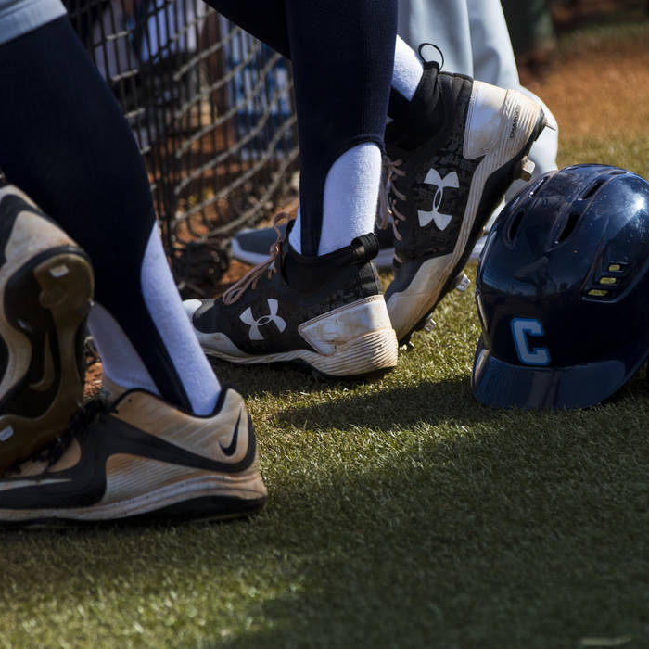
> How far does the baseball cleat at (119, 469) lie from the point of view of this shot in meters?
About 1.39 meters.
> Give the depth of the white sock at (168, 331) relative to the camera. I need it in meters.
About 1.37 meters.
> in the picture how much farther away the point at (433, 222) is than the shoe sole at (130, 508)
I need it in meters.
About 0.38 meters.
> What's the depth to the helmet brim at (544, 384) in meters?
About 1.57 meters.
> What depth would a depth sensor at the camera report for the point at (337, 222) in meters?
About 1.64 meters.
> Work out how far the navy baseball helmet at (586, 293) is from the camera's viewpoint. I need it in meters.
About 1.55 meters.
> Is the point at (335, 246) at less than 2.7 meters from the camera? (Y/N)
Y.
